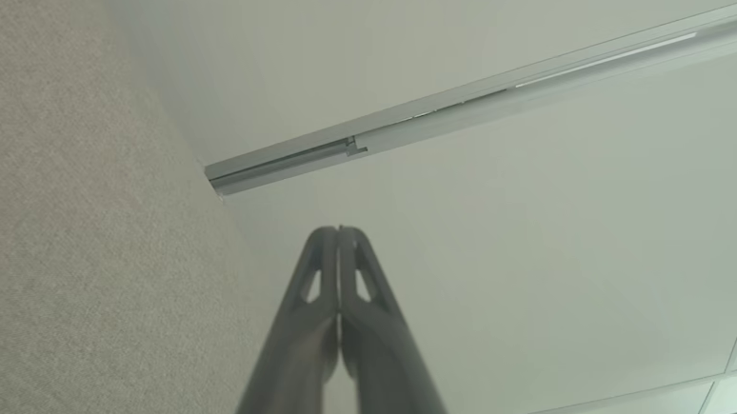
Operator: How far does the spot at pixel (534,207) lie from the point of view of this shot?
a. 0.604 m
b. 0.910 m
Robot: b. 0.910 m
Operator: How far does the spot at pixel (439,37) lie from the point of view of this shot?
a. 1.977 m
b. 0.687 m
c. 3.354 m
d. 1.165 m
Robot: b. 0.687 m
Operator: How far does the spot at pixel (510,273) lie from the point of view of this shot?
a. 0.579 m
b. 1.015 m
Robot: b. 1.015 m
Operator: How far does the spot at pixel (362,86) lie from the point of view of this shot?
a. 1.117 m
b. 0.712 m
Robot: b. 0.712 m
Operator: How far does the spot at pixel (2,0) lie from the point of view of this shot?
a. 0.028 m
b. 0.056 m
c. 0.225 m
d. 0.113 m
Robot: c. 0.225 m
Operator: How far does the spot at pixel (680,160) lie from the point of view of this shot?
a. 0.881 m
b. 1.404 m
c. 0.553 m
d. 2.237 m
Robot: a. 0.881 m
